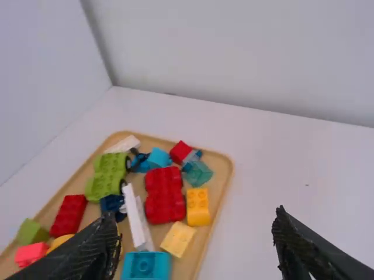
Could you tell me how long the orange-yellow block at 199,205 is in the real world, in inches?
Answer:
2.3 in
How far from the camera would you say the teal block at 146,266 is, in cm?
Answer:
28.1 cm
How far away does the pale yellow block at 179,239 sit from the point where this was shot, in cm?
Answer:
30.5 cm
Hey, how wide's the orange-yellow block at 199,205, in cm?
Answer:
3.4 cm
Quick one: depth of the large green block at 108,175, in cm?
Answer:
38.5 cm
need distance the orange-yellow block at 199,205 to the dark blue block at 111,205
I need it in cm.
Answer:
12.9 cm
